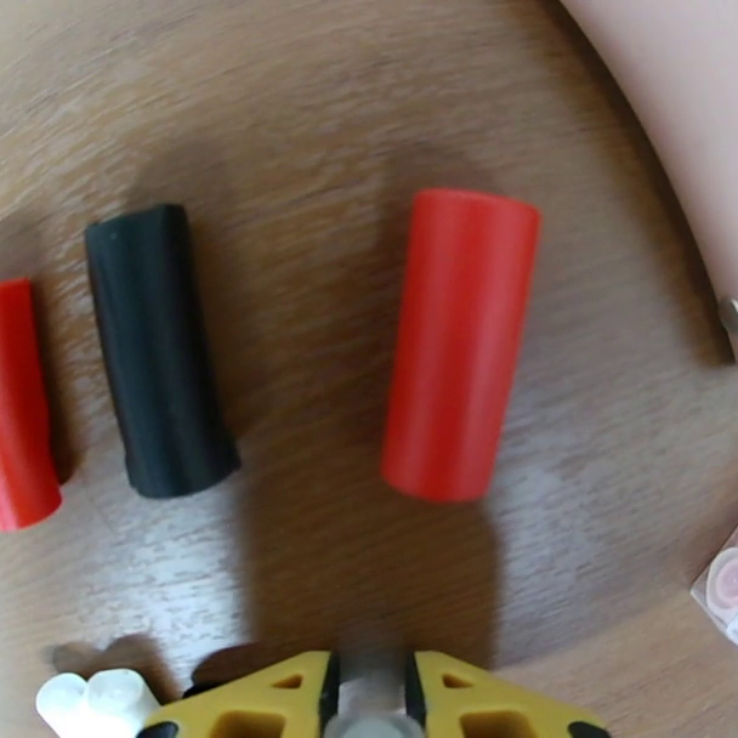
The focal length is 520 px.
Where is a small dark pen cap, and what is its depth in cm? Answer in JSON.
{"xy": [180, 449], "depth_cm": 6.5}
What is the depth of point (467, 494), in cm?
6.8
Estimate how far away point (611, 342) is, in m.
0.077
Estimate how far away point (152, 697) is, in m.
0.088
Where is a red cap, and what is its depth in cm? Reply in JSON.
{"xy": [473, 239], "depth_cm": 5.8}
